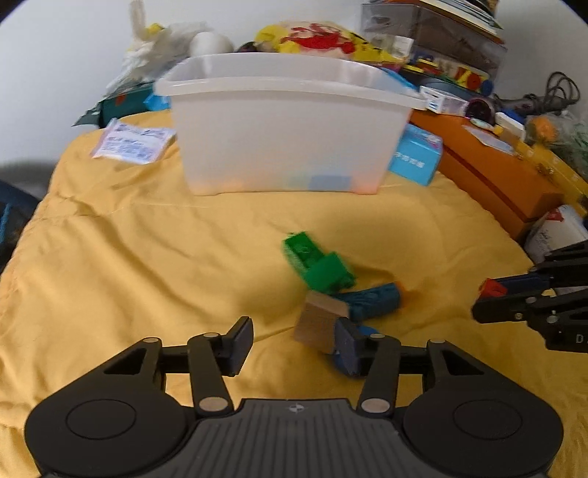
The camera sees the point at (356, 107) at a depth of twenty-three centimetres.
The orange case seen at (493, 172) appears at a camera distance of thirty-one centimetres.
Of the translucent white bin seen at (287, 128) and the tan wooden cube seen at (317, 324), the camera is closer to the tan wooden cube.
In the real scene, the tan wooden cube seen at (317, 324) and the translucent white bin seen at (287, 128) are separated by nineteen centimetres, point to point.
The segment joining the orange case seen at (493, 172) and the white packet seen at (132, 141) has a length of fifty-four centimetres.
Going straight from the point at (432, 238) to the point at (132, 97) covers fifty-four centimetres.
